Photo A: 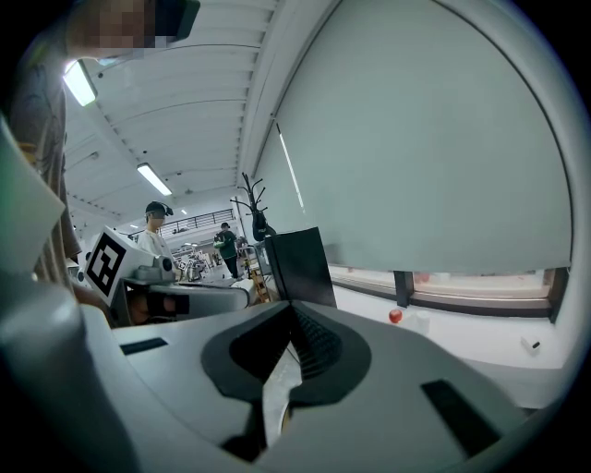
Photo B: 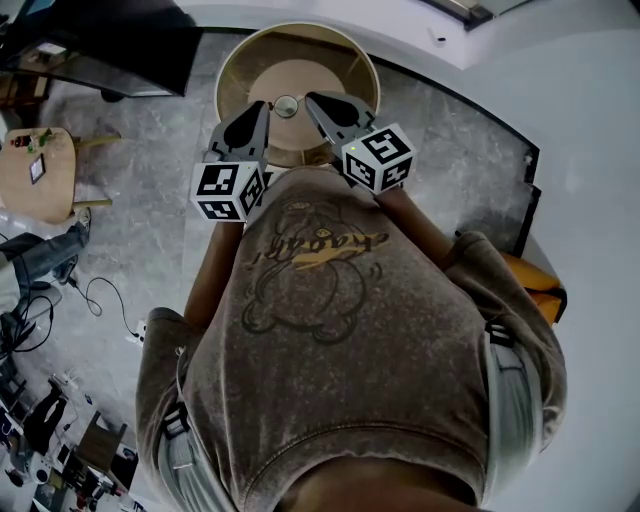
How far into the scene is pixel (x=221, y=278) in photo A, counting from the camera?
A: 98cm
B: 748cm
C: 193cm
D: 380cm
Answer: D
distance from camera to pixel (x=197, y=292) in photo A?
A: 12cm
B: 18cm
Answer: A
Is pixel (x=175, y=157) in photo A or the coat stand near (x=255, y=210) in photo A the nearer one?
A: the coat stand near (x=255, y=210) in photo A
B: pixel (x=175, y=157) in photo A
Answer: A
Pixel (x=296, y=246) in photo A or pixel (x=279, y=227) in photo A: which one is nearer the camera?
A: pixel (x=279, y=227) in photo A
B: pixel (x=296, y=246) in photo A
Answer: B
